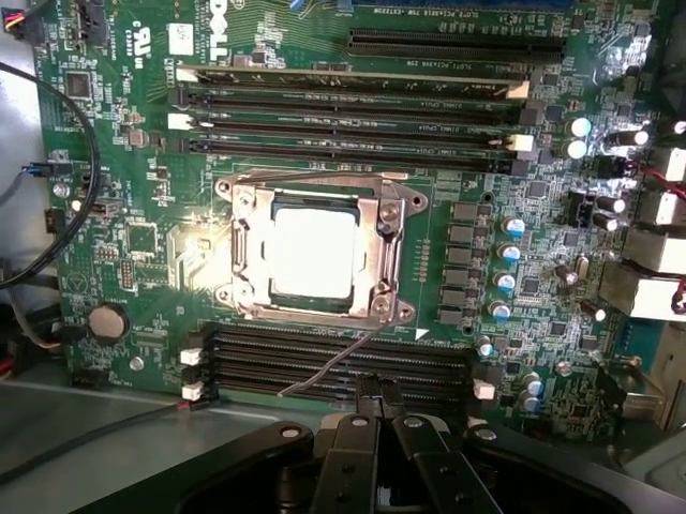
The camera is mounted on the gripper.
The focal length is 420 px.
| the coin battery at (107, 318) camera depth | 8.9 in |
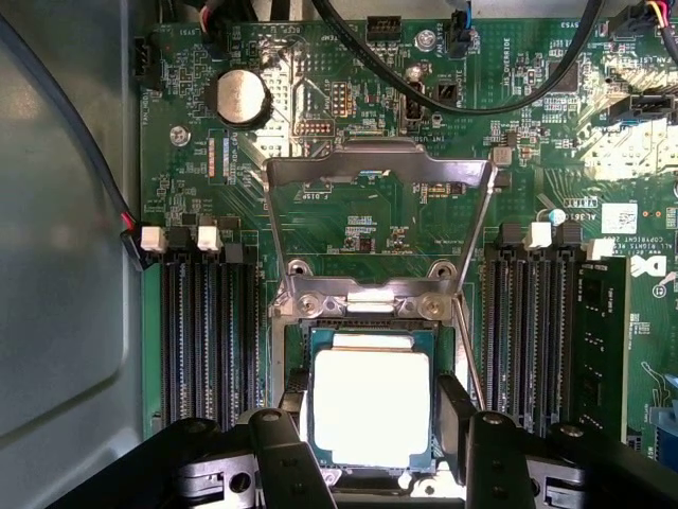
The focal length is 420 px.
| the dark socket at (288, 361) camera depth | 6.4 in |
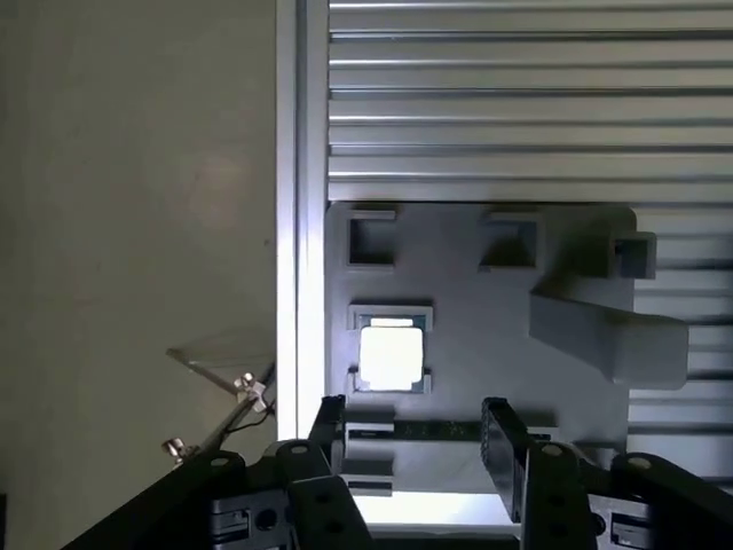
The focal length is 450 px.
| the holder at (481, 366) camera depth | 12.4 in |
